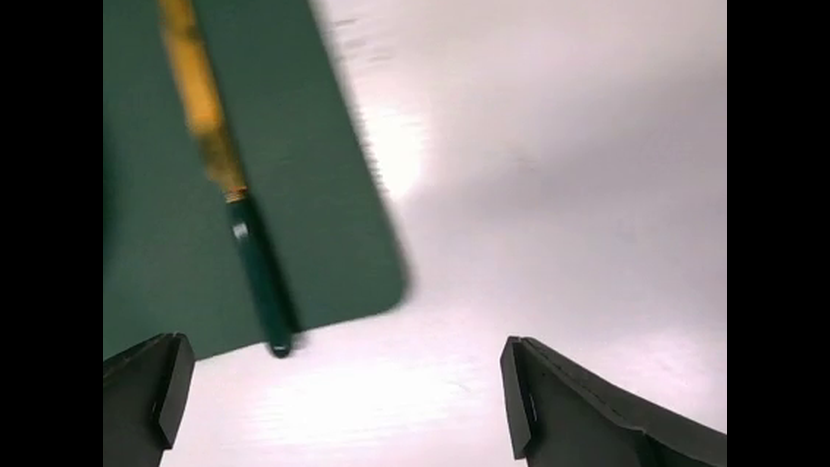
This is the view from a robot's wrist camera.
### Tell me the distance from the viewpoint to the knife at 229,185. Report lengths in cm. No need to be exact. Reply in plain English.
28 cm.

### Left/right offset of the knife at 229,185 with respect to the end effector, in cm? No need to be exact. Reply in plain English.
Estimate: 6 cm left.

